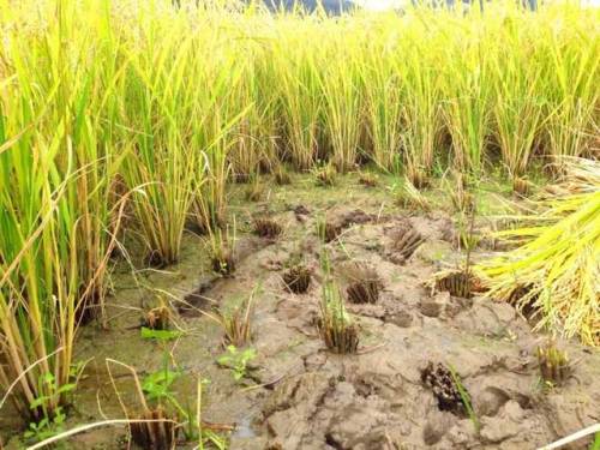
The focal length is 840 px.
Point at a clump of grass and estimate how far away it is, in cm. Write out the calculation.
Pixel: (335, 317)
Opposite edges: (322, 256), (343, 352)
Apparent size = √((343 − 322)² + (352 − 256)²) = 98 px
Actual size ≈ 21.3 cm
Depth = focal length × actual size / apparent size = 840 × 21.3 / 98 = 182.6 cm
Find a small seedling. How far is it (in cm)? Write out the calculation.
Pixel: (43, 403)
Opposite edges: (34, 439), (78, 364)
Apparent size = √((78 − 34)² + (439 − 364)²) = 87 px
Actual size ≈ 16.5 cm
Depth = focal length × actual size / apparent size = 840 × 16.5 / 87 = 159.3 cm
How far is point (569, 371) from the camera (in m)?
1.723
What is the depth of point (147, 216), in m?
2.178
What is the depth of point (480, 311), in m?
1.983
